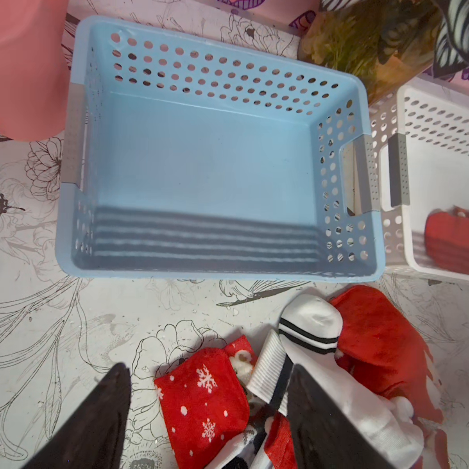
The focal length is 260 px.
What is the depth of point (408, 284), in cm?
37.1
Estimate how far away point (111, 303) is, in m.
0.27
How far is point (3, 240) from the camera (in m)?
0.25
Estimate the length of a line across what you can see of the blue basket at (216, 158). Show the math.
Actual size ≈ 29.6 cm
Edges: (64, 146), (372, 152)
Size in pixels = √((372 − 64)² + (152 − 146)²) = 308 px
